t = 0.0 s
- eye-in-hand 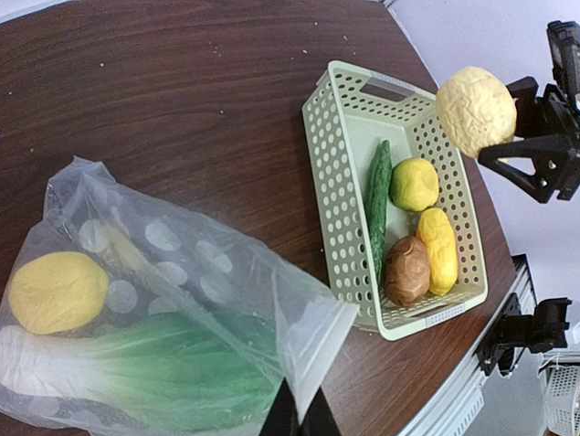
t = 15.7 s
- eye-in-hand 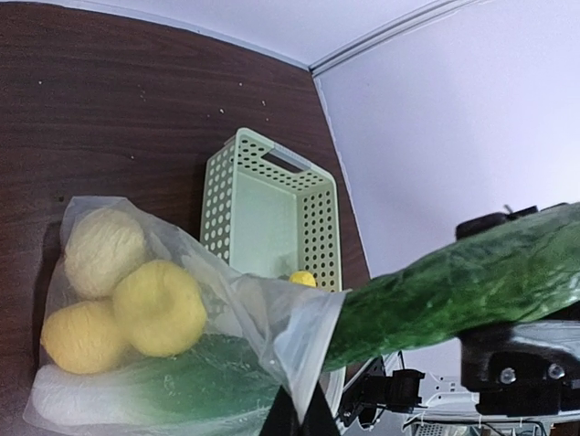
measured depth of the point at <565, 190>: 46 cm
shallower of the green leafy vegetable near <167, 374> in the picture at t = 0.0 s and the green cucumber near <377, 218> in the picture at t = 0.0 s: the green leafy vegetable
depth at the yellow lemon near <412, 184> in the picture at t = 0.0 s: 37 cm
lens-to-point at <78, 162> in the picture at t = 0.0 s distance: 24 cm
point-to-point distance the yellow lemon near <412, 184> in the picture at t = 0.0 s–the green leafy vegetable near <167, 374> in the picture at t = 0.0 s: 34 cm
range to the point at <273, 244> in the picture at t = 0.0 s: 31 cm
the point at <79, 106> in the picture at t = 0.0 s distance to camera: 25 cm
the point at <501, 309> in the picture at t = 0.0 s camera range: 49 cm
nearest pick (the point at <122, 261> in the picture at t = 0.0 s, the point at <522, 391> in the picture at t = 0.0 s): the point at <122, 261> in the picture at t = 0.0 s
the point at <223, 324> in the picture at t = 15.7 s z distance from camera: 21 cm
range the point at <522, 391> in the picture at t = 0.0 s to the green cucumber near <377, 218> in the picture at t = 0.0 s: 60 cm
